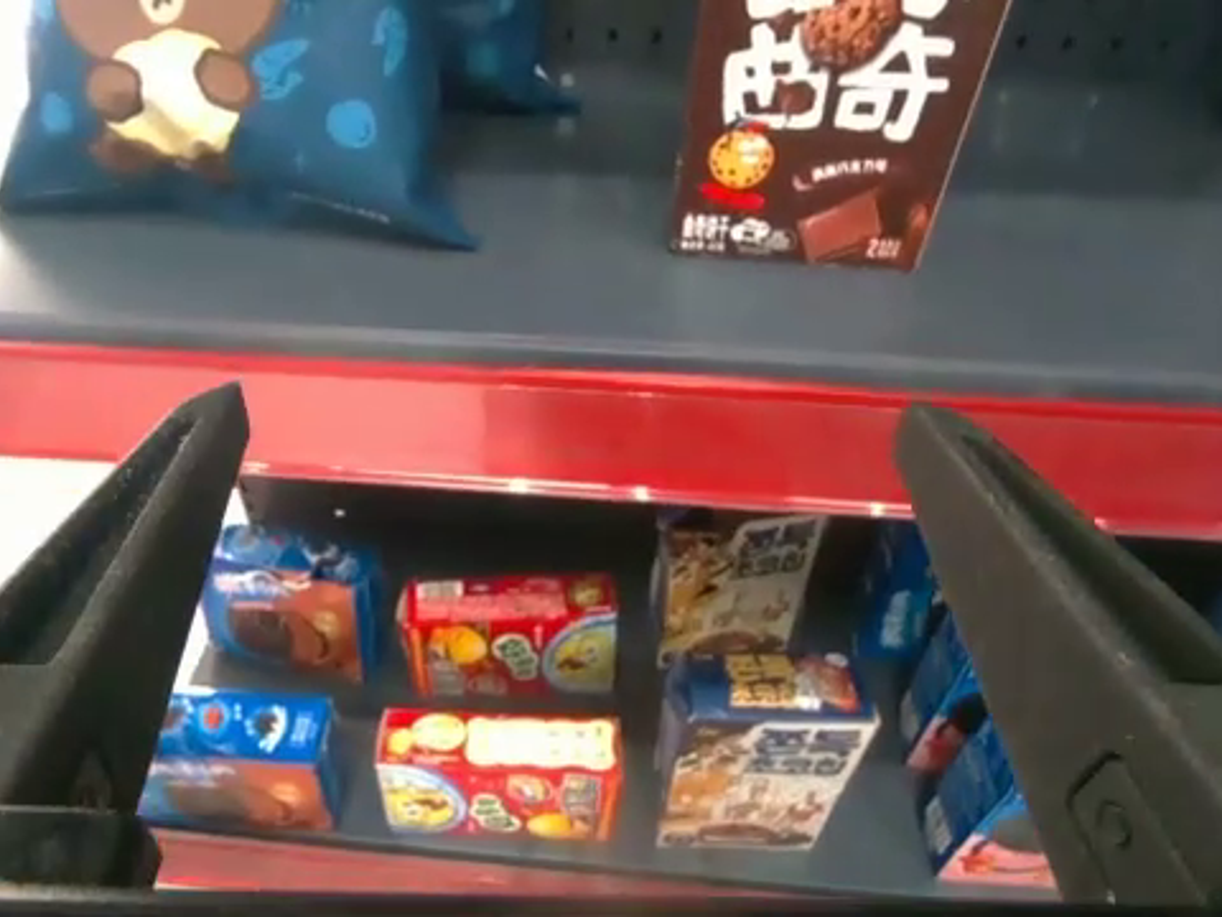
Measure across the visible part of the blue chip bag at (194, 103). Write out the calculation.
Real span ≈ 14.1 cm
Edges: (30, 90), (436, 123)
Apparent span = √((436 - 30)² + (123 - 90)²) = 407 px
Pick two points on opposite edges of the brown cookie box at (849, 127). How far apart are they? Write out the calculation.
Real span ≈ 8.8 cm
Edges: (687, 116), (961, 135)
Apparent span = √((961 - 687)² + (135 - 116)²) = 275 px
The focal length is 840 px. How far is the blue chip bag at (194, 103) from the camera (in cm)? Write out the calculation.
Distance from the camera = focal length × real span / apparent span = 840 × 14.1 / 407 = 29.1 cm
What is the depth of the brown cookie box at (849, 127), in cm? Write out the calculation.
Distance from the camera = focal length × real span / apparent span = 840 × 8.8 / 275 = 26.9 cm
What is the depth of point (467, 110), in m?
0.406
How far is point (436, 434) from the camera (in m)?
0.269
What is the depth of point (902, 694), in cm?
60.5
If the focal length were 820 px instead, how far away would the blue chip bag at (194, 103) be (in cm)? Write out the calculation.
Distance from the camera = focal length × real span / apparent span = 820 × 14.1 / 407 = 28.4 cm
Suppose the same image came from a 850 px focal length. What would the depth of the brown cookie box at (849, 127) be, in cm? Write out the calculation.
Distance from the camera = focal length × real span / apparent span = 850 × 8.8 / 275 = 27.2 cm
